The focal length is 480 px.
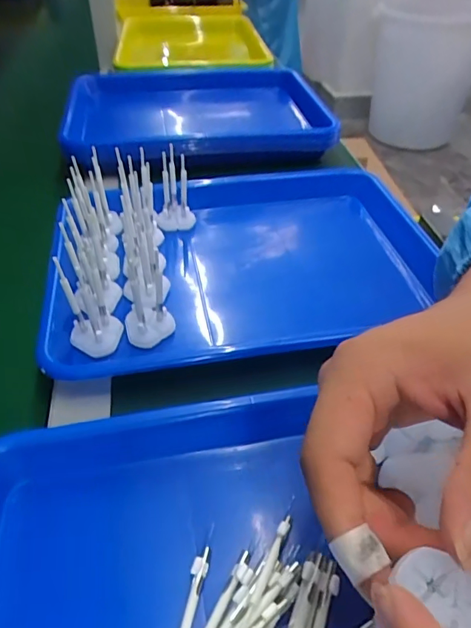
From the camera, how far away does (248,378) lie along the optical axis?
355 millimetres

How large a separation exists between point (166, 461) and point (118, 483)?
3.1 centimetres

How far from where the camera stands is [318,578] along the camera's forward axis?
235mm

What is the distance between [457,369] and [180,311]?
24.8cm

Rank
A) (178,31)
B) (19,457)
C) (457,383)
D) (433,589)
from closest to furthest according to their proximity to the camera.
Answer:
(433,589) → (457,383) → (19,457) → (178,31)

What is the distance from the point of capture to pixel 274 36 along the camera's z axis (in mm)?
2139

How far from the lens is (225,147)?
54.4 centimetres

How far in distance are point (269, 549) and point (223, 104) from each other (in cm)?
63.7

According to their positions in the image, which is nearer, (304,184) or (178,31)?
(304,184)

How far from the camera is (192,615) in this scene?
228mm

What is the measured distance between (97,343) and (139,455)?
0.096 metres

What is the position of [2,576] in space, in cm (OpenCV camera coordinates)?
(-12.6, 14.2, 25.7)

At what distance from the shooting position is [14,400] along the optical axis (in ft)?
3.393

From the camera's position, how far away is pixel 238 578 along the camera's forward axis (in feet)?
0.785

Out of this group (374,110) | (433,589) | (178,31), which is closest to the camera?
(433,589)

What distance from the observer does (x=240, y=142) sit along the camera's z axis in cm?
54.9

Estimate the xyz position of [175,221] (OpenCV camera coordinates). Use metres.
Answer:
(-0.059, -0.092, 0.472)

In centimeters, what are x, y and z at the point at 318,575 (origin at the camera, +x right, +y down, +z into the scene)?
(4.1, 12.9, 23.6)

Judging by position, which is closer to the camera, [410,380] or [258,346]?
[410,380]

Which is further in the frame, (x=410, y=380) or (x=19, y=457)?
(x=19, y=457)

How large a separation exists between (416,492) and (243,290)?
0.727 feet

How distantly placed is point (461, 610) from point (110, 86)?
28.58 inches

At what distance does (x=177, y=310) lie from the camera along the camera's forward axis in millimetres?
392
